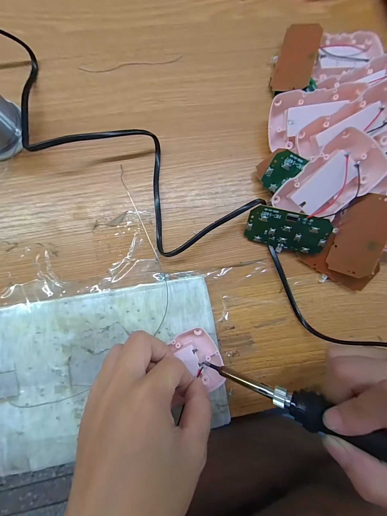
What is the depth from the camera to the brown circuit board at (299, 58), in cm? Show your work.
Edges: (306, 23), (286, 91)
True size across the line of sight ≈ 7.4 cm
Apparent size = √((306 - 286)² + (91 - 23)²) = 71 px
Focal length ≈ 230 px
Depth = focal length · true size / apparent size = 230 · 7.4 / 71 = 24.0 cm
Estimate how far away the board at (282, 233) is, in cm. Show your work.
Edges: (246, 223), (327, 240)
True size across the line of sight ≈ 7.9 cm
Apparent size = √((327 - 246)² + (240 - 223)²) = 83 px
Depth = focal length · true size / apparent size = 230 · 7.9 / 83 = 21.9 cm
